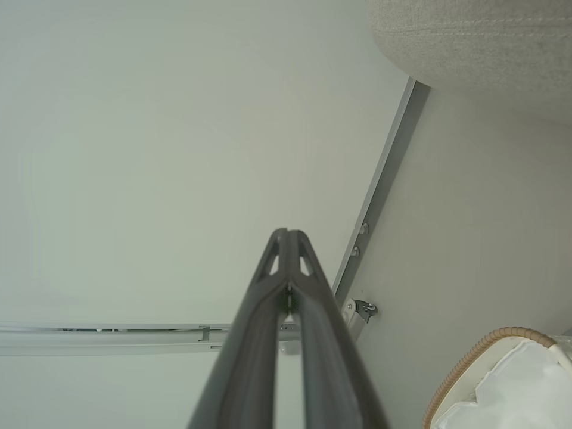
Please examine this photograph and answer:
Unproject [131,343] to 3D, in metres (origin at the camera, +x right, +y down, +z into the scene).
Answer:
(-0.482, 0.402, 0.878)

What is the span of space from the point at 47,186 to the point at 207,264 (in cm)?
43.6

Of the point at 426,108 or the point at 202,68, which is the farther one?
the point at 426,108

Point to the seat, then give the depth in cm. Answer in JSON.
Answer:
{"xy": [522, 54], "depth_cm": 19.9}

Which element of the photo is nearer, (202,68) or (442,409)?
(442,409)

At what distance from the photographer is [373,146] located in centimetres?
80.3

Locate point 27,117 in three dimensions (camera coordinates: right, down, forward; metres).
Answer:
(-0.529, -0.199, 0.588)

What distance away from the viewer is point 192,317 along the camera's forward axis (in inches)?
38.50

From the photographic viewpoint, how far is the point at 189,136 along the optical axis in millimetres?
690

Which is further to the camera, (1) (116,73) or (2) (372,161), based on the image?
(2) (372,161)

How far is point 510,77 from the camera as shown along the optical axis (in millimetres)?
229

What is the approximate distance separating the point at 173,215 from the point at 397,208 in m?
0.63

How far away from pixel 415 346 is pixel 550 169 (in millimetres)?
491

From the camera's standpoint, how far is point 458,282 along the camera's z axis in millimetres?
627

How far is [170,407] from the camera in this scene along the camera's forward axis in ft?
2.40

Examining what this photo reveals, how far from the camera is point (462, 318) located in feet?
1.98

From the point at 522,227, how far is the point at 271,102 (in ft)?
1.83

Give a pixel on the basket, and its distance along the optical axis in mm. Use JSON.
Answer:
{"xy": [469, 358], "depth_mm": 392}

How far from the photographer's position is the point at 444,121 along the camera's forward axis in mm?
723
